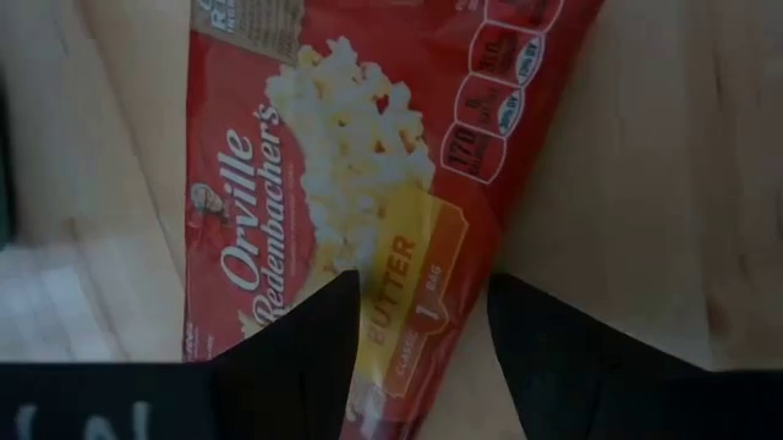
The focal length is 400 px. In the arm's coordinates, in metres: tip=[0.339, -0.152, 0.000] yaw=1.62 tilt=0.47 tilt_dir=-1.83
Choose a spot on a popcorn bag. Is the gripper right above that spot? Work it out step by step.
Popcorn bag: at (371, 104)
Where the gripper would land: (430, 292)
Error right in the picture ≈ -0.014 m
Error up in the picture ≈ 0.051 m
Picture right, in the arm's axes = (cos(yaw), sin(yaw)) = (cos(1.62), sin(1.62)) = (-0.049, 0.999)
Picture up, in the arm's axes = (-sin(yaw), cos(yaw)) = (-0.999, -0.049)
Move = error right · picture right + error up · picture up = -0.014 · (-0.049, 0.999) + 0.051 · (-0.999, -0.049) = (-0.050, -0.016) m
Goal = tip + move = (0.339, -0.152) + (-0.050, -0.016) = (0.289, -0.168) m
Length of the move = √((-0.050)² + (-0.016)²) = 0.052 m
Lined up (within 0.02 m)? 0.052 ≥ 0.02, so no
